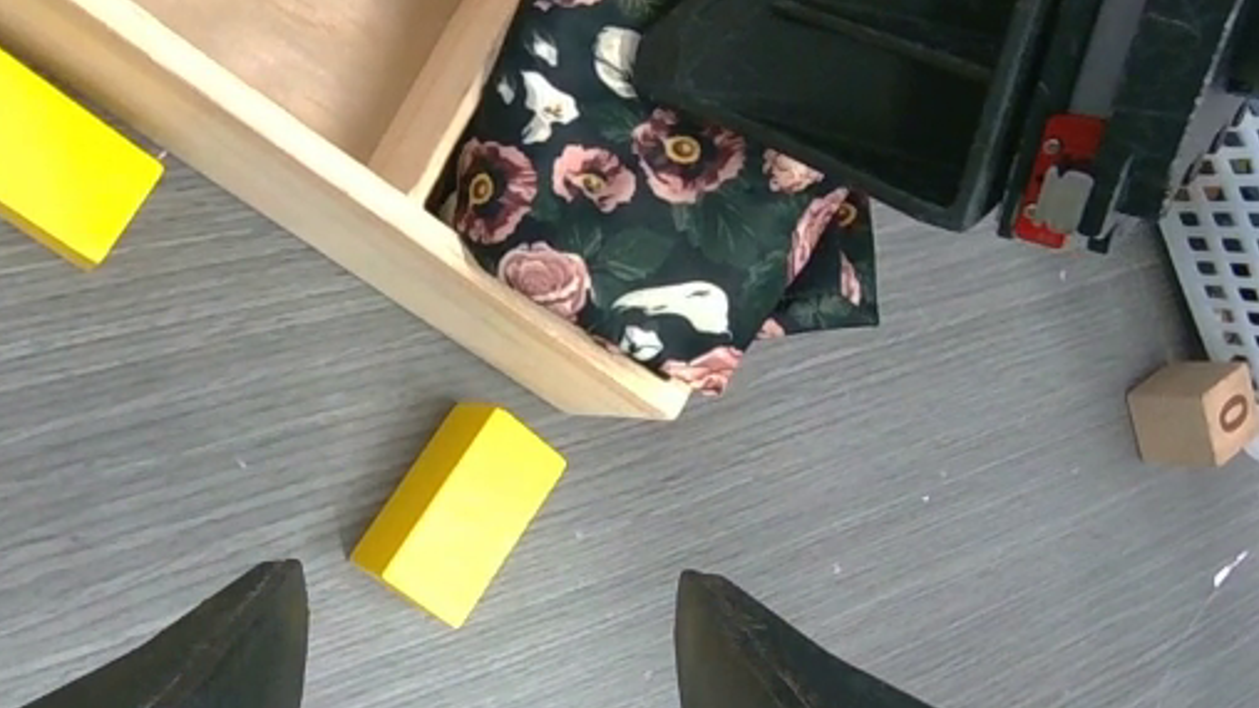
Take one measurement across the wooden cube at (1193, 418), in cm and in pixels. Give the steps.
True size ~ 3.9 cm
Edge pixels: (1193, 363), (1193, 465)
Size in the image = 465 - 363 = 102 px
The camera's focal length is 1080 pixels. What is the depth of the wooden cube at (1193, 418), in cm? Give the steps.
Depth = focal length * true size / size in the image = 1080 * 3.9 / 102 = 41.3 cm
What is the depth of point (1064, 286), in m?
0.390
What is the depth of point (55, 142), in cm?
21.1
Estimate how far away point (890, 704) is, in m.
0.092
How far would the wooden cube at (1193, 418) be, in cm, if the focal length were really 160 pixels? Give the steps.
Depth = focal length * true size / size in the image = 160 * 3.9 / 102 = 6.1 cm
